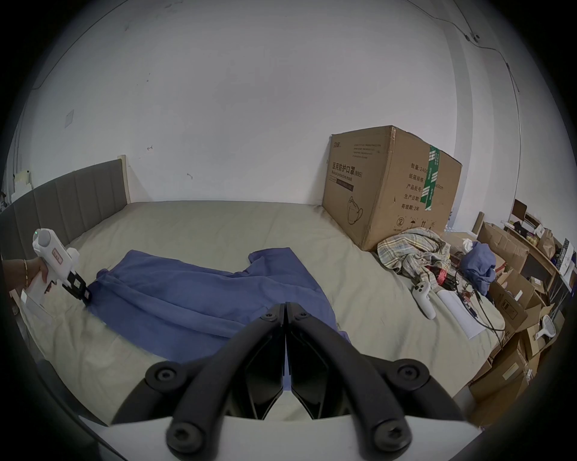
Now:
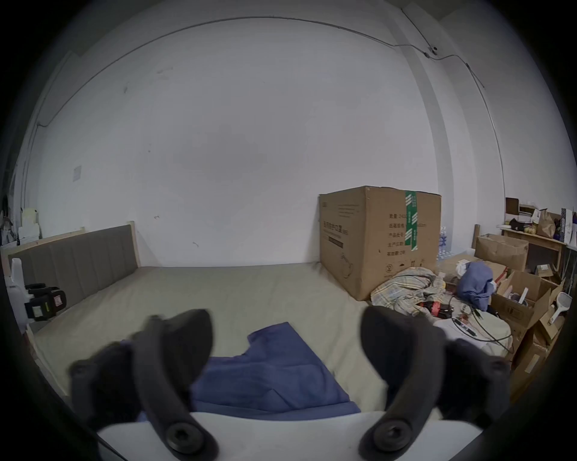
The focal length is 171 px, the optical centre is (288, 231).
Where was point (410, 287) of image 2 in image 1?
[419, 246]
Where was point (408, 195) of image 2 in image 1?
[432, 151]
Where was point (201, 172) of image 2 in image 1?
[203, 99]
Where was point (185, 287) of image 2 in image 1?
[174, 220]
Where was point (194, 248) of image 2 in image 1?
[188, 179]
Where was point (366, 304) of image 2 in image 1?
[371, 255]
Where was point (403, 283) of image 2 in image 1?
[412, 240]
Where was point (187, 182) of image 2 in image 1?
[186, 109]
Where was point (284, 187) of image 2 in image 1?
[295, 120]
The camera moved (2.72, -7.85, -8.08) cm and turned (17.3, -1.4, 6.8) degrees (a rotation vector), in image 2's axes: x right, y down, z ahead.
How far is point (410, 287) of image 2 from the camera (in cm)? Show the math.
Match in image 1: (419, 246)
Lens distortion: too large to triangulate
Depth by eye ≈ 58.0 cm
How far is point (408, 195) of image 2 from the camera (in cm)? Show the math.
Match in image 1: (432, 151)
Lens distortion: too large to triangulate
Depth by eye ≈ 63.8 cm
